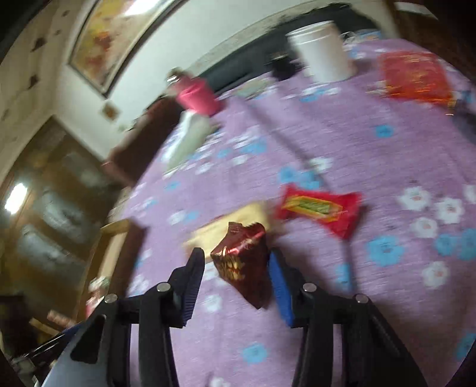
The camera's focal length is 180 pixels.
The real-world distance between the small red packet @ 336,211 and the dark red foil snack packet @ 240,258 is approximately 7 centimeters.
